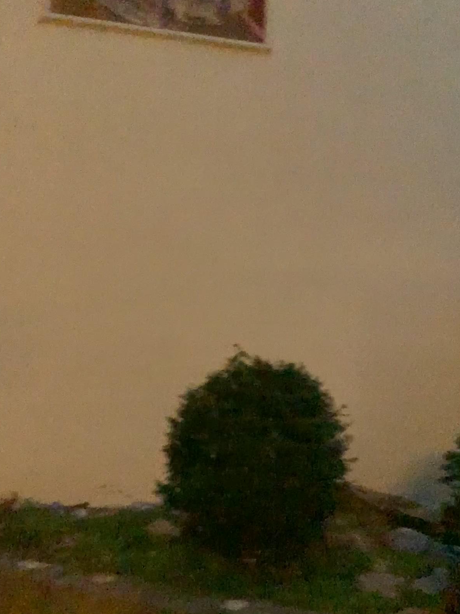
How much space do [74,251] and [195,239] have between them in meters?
0.94

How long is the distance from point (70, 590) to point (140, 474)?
168cm

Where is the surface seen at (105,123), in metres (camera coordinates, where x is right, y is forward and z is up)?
(-0.95, 4.79, 1.41)

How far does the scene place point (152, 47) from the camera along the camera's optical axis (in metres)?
4.90

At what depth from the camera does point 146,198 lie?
190 inches

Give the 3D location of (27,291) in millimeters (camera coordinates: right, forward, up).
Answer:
(-1486, 4583, 111)

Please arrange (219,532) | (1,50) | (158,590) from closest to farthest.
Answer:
1. (158,590)
2. (219,532)
3. (1,50)

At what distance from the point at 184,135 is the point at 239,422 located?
281 centimetres

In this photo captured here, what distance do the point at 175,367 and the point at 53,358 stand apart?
0.91 metres

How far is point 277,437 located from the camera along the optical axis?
9.33ft

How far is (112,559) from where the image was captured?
314 centimetres

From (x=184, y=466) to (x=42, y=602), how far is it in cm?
97

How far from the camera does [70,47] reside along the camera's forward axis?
4757 millimetres

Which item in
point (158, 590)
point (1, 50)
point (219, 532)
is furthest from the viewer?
point (1, 50)

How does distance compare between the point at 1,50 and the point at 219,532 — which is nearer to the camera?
the point at 219,532

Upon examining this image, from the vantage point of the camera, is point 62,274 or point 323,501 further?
point 62,274

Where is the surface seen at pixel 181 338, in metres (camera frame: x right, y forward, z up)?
(-0.38, 4.83, -0.24)

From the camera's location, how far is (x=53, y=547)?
3.40 meters

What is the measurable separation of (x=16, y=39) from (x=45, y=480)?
327 cm

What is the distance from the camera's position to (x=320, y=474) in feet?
9.57

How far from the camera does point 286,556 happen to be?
9.67 ft

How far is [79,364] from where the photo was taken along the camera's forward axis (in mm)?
4651
